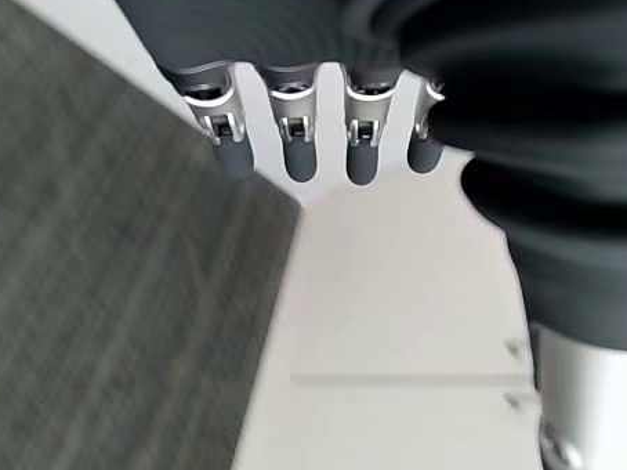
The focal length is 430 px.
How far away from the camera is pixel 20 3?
0.632 metres

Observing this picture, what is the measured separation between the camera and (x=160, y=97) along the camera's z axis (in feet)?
2.484

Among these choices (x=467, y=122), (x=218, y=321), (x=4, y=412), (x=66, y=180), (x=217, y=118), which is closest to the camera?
(x=467, y=122)

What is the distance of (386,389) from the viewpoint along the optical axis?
61.0 centimetres

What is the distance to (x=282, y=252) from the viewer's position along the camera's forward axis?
87.1 cm

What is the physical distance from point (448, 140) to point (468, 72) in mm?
11

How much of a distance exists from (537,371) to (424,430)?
0.527 metres

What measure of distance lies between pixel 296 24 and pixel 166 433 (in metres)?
0.695

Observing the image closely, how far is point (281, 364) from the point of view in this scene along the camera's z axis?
80.0 cm

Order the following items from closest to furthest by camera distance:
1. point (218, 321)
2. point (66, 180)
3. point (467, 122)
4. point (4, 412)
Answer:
point (467, 122)
point (4, 412)
point (66, 180)
point (218, 321)

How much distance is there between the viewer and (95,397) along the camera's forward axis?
602mm

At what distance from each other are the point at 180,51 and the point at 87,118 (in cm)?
66.9

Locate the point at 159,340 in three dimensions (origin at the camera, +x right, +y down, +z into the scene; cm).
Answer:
(-22.4, 15.6, 67.2)

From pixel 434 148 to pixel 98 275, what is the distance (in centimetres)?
59.9

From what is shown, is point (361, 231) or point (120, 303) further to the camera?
point (361, 231)

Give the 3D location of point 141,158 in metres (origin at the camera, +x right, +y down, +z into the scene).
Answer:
(-0.266, -0.121, 0.712)

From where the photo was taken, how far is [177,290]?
2.320 ft

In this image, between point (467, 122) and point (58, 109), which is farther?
point (58, 109)

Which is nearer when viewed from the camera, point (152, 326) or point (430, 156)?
point (430, 156)

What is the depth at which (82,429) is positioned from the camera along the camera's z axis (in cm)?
58.4

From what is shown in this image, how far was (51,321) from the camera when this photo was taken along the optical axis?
23.11 inches

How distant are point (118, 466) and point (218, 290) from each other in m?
0.276

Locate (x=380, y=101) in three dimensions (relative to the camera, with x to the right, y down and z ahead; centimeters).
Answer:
(2.3, -4.5, 14.1)
